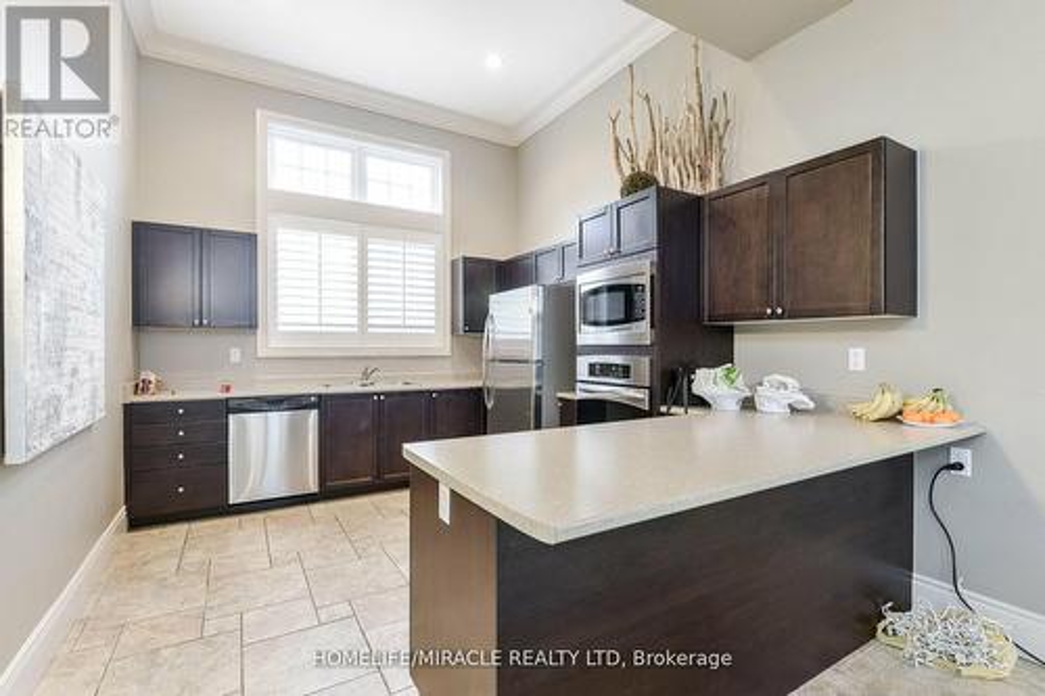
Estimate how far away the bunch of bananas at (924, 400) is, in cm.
211.7
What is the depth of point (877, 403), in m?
2.226
